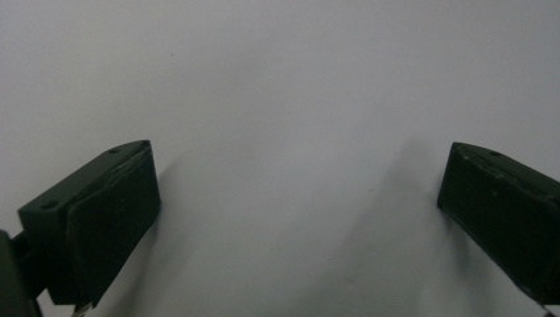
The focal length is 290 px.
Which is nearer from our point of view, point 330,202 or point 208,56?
point 330,202

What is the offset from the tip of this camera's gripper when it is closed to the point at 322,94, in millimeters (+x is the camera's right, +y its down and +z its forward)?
(8, -28, 6)

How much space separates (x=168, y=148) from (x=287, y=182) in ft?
0.15

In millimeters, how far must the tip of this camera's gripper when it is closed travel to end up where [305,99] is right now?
26

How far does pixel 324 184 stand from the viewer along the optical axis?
10.2 cm

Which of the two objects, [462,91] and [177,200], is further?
[462,91]

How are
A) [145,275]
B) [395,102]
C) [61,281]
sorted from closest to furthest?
1. [61,281]
2. [145,275]
3. [395,102]

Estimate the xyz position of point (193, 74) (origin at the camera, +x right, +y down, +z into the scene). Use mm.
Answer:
(-36, -35, 119)

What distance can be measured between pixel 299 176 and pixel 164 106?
59mm

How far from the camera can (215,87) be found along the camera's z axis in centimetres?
11.7

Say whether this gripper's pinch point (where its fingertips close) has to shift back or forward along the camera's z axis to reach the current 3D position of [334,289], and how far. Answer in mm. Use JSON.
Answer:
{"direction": "back", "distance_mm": 24}

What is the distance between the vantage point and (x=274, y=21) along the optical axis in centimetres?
13.3

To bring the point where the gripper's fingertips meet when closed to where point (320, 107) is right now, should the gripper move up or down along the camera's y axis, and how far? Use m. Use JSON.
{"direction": "up", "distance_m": 0.022}

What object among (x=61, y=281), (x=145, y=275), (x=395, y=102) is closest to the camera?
(x=61, y=281)

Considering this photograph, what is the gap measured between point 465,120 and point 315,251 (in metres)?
0.08

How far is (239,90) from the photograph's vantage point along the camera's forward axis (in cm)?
11.7

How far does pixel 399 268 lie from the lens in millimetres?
91

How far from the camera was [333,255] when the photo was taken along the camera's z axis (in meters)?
0.09

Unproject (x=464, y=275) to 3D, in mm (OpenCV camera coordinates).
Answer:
(58, 36, 89)

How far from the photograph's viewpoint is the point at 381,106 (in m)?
0.12

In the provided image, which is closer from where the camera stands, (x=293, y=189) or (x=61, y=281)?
(x=61, y=281)

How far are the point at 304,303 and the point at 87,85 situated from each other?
0.378ft

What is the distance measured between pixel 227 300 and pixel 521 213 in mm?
79

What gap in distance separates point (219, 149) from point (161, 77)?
1.66 inches

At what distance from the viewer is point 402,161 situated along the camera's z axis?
0.351ft

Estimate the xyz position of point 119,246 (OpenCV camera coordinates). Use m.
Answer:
(-0.038, 0.021, 0.068)

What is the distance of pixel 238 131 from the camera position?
109 mm
